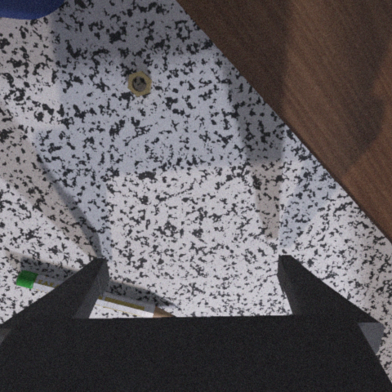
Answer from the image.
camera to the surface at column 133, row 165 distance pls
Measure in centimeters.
15.9 centimeters
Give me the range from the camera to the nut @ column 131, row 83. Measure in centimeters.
14.0 centimeters
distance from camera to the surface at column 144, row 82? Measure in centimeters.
14.5 centimeters
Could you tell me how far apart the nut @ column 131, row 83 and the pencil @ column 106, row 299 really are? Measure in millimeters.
118 millimeters
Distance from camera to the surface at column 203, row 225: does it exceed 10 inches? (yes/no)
no
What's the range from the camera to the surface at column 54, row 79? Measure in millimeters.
144 millimeters
